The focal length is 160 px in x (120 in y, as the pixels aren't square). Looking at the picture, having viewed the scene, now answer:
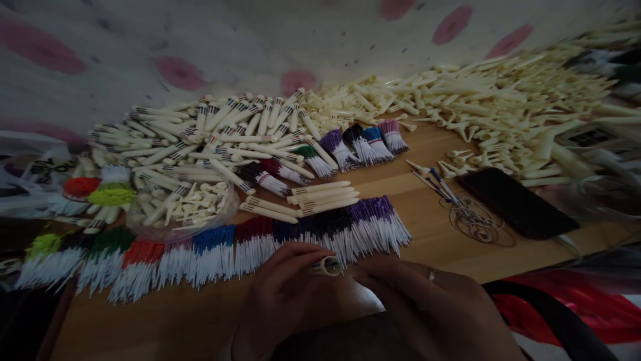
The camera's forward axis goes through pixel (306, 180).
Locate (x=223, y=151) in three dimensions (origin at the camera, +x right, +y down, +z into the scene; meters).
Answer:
(-0.166, -0.078, 0.317)

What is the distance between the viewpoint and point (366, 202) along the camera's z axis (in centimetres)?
28.5

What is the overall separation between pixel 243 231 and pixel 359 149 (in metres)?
0.308

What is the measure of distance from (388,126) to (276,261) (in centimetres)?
39.2

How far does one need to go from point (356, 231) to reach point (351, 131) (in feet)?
0.850

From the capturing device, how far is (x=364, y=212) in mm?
282

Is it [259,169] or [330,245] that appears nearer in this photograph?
[330,245]

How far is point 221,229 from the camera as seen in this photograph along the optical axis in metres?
0.294

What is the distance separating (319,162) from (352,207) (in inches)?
5.25

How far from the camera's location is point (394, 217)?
274 mm

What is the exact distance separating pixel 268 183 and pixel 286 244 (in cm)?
16.0

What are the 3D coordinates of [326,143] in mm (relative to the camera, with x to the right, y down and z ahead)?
(44, -106, 338)

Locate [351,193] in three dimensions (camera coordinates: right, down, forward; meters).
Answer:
(0.085, 0.031, 0.296)

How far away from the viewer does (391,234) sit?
10.27 inches

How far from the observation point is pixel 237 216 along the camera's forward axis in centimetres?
31.2

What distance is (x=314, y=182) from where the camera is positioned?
33.7 centimetres

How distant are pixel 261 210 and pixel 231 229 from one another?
2.81 inches

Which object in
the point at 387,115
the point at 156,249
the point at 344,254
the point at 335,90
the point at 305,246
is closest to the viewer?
the point at 305,246

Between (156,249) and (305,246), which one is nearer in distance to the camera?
(305,246)

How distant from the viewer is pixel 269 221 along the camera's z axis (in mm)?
294

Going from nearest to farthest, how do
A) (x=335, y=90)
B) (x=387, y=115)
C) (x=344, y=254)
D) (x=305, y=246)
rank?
(x=305, y=246)
(x=344, y=254)
(x=335, y=90)
(x=387, y=115)

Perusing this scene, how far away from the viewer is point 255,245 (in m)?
0.274
